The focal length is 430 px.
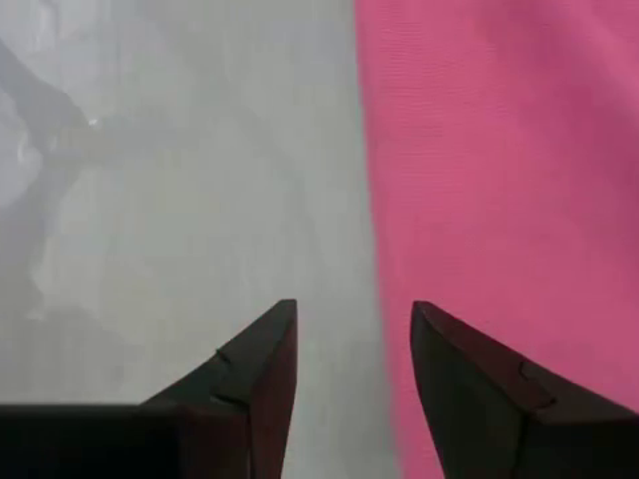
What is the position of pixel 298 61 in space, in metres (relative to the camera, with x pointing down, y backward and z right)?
(-0.087, -0.209, -0.010)

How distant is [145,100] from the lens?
0.231m

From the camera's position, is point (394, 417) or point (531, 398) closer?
point (531, 398)

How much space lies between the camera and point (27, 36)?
27.1cm

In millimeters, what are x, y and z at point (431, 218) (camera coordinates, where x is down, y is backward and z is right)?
(-8, -171, 45)

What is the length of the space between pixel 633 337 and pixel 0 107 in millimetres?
343

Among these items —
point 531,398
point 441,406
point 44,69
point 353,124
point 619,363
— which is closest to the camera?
point 531,398

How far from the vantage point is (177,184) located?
8.31 inches

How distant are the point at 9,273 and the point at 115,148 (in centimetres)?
8.7

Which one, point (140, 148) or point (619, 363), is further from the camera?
point (140, 148)

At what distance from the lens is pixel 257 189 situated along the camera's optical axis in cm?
19.8

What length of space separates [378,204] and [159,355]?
0.382ft

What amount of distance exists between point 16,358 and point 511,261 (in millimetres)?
233

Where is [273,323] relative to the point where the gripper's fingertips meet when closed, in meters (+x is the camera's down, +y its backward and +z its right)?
(-0.001, 0.021, -0.020)

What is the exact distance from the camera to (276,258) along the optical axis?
0.186 m

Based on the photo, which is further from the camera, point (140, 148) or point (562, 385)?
point (140, 148)

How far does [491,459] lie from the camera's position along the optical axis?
0.067 meters

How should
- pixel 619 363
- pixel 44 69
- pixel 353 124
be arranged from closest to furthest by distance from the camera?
pixel 619 363
pixel 353 124
pixel 44 69

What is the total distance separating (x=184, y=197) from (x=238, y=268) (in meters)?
0.048

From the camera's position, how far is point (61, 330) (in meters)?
0.207

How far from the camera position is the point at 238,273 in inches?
7.44

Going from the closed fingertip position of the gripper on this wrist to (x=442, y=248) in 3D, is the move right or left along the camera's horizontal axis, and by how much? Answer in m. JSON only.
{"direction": "right", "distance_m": 0.038}

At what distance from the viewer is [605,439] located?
45 mm

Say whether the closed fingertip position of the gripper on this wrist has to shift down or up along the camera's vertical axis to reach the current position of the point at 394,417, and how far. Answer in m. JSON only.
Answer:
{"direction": "down", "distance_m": 0.045}

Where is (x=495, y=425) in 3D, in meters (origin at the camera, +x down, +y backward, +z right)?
(0.028, -0.065, 0.027)

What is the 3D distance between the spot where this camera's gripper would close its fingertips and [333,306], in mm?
64

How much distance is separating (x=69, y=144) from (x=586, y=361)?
26.6cm
